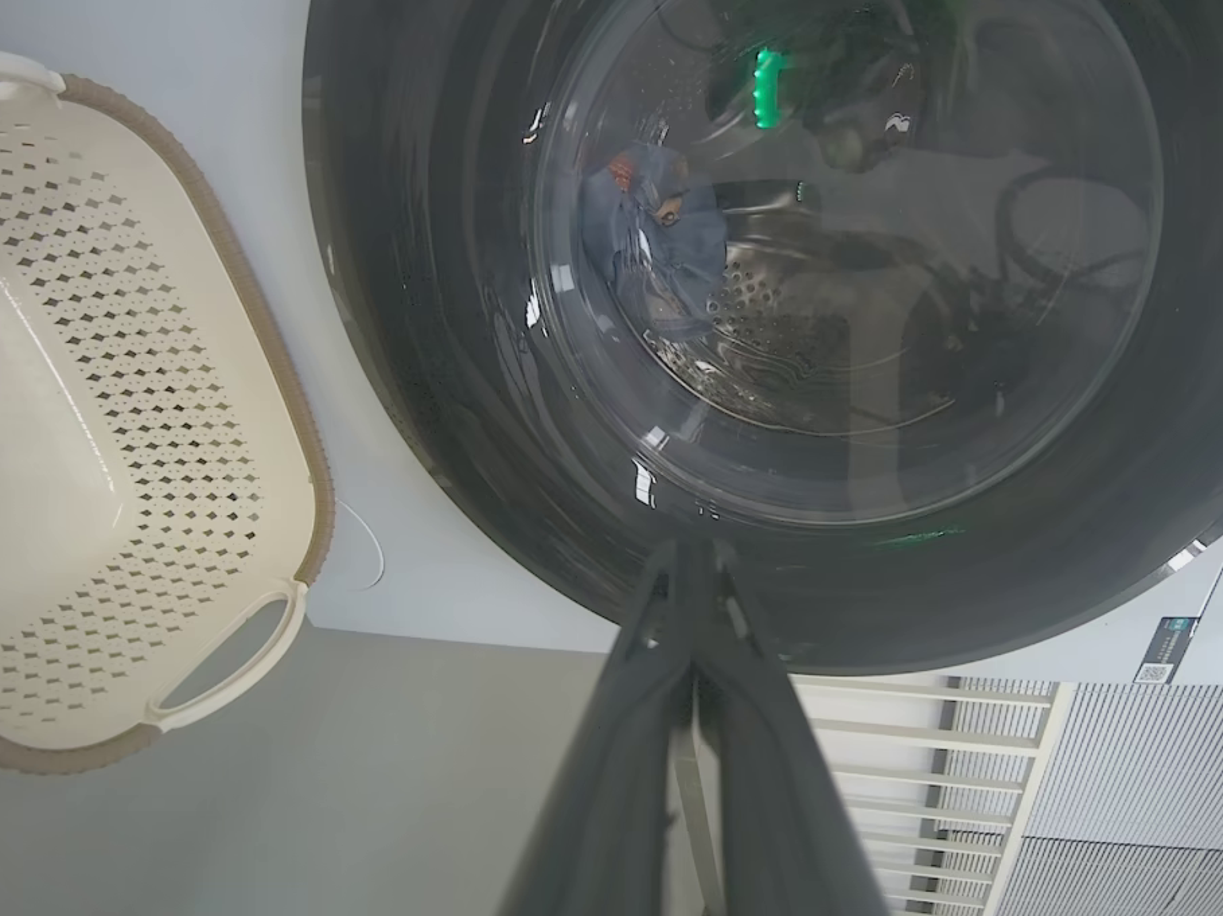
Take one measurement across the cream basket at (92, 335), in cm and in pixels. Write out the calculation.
Real size ≈ 30.9 cm
Endpoints: (92, 84), (92, 767)
Apparent size = 767 − 84 = 683 px
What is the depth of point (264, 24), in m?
0.297
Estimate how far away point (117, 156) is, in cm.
31.4
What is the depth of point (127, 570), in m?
0.393
